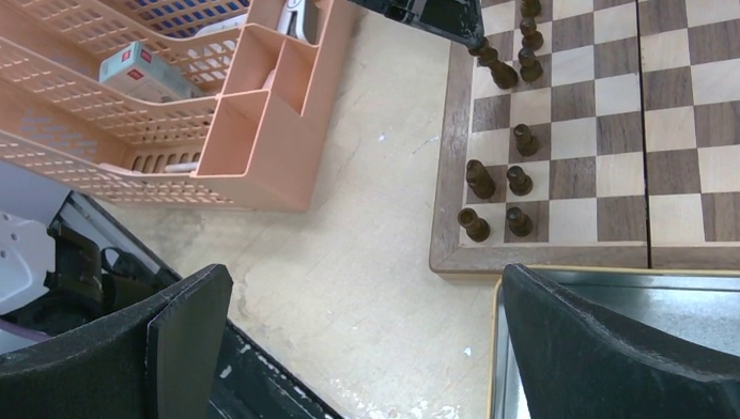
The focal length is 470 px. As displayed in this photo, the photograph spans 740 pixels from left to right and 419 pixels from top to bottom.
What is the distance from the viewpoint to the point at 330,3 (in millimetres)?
483

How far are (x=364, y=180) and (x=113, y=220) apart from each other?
377mm

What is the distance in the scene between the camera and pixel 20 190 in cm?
62.7

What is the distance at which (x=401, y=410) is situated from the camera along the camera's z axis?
343 mm

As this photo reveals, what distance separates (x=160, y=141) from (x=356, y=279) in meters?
0.338

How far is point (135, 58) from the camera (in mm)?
484

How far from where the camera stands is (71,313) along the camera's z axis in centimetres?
38.5

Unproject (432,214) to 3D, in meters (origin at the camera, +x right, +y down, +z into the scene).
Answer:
(0.052, 0.004, 0.389)

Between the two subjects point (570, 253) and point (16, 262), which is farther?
point (16, 262)

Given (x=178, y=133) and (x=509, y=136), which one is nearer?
(x=509, y=136)

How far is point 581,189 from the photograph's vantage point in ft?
1.028

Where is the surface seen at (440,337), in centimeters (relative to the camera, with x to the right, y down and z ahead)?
(5.3, 9.7, 34.9)

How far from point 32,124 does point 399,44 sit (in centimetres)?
41.9

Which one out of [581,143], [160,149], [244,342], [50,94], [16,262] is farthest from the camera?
[160,149]

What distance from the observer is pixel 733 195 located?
270 mm

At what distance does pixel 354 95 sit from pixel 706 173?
31.2 centimetres

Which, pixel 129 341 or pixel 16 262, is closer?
pixel 129 341

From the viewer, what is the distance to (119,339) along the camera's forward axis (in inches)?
3.31

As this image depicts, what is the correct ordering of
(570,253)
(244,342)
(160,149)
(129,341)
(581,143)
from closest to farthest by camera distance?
(129,341)
(570,253)
(581,143)
(244,342)
(160,149)

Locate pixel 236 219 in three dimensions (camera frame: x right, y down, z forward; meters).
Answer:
(-0.143, 0.011, 0.497)

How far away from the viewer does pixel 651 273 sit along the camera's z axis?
0.848ft

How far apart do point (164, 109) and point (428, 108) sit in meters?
0.278

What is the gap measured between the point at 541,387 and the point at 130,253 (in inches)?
21.82
